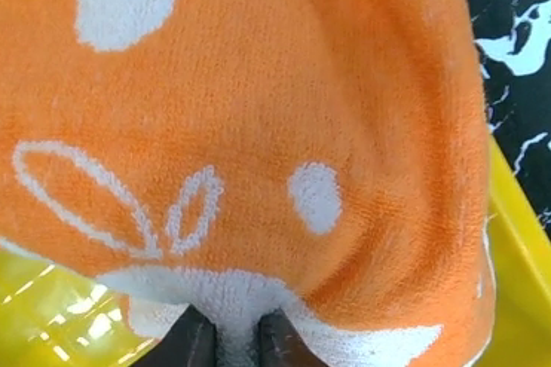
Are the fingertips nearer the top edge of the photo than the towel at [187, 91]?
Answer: No.
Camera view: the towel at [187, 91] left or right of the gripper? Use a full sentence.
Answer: In the photo, the towel is found to the left of the gripper.
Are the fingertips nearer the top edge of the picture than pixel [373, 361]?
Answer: Yes.
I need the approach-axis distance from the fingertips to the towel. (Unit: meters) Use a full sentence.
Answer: The along-axis distance from the fingertips to the towel works out to 0.023 meters.
